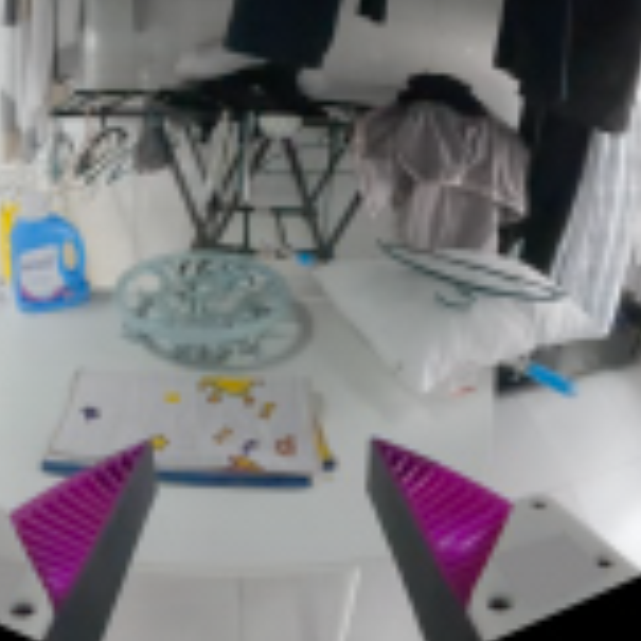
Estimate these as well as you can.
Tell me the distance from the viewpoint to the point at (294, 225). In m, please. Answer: 1.872
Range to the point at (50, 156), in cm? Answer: 109.6
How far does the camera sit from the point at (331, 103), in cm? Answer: 166.3
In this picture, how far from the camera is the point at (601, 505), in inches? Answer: 58.0
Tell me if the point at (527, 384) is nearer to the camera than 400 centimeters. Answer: yes
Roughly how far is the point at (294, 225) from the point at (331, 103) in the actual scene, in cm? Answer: 51.9
